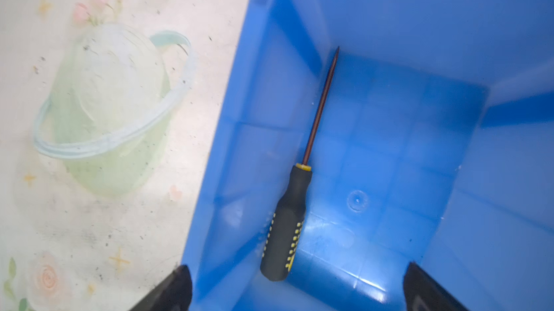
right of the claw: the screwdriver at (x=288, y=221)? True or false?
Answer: False
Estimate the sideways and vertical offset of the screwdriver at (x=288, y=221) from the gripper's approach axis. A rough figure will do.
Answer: The sideways and vertical offset from the gripper's axis to the screwdriver at (x=288, y=221) is 1cm to the left and 5cm down.
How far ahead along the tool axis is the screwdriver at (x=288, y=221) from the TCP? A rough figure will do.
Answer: The forward offset of the screwdriver at (x=288, y=221) from the gripper's fingertips along the approach axis is 8cm.
